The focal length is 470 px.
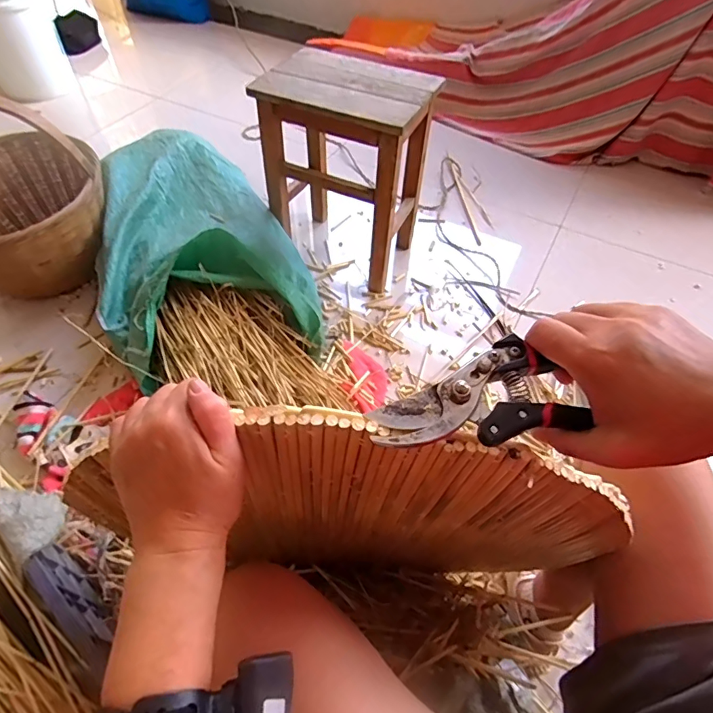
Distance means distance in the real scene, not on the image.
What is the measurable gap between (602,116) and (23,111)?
5.681 ft

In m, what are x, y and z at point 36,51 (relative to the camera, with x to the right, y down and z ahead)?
(-1.186, -1.131, 1.731)

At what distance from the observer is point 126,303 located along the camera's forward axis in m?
1.053

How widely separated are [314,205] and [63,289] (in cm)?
69.4

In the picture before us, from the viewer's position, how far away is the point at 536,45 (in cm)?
163.4

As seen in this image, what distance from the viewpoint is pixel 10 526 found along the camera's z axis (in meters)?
0.579

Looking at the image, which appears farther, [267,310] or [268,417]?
[267,310]

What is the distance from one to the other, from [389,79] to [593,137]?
1.063 m

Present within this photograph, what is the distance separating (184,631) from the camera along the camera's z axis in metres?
0.248

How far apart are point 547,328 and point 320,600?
0.342 metres

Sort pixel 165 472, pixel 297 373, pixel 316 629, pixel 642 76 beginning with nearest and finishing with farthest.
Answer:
pixel 165 472
pixel 316 629
pixel 297 373
pixel 642 76

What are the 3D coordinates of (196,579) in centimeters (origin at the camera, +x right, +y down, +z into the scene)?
(-9.1, 12.8, 26.7)

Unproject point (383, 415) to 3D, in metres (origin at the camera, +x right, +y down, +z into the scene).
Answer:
(0.018, 0.038, 0.300)

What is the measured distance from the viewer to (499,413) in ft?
0.946

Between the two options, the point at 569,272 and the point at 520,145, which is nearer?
the point at 569,272

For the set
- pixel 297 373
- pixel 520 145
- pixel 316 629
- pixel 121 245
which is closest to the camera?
pixel 316 629

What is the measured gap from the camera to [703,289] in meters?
1.318

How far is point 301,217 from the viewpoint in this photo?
1.373 m

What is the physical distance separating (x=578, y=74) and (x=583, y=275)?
2.751ft

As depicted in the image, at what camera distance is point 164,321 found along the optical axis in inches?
38.99

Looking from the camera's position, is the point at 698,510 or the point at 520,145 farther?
the point at 520,145

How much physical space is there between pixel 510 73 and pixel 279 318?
1451 millimetres

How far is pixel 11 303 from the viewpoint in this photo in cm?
119.9
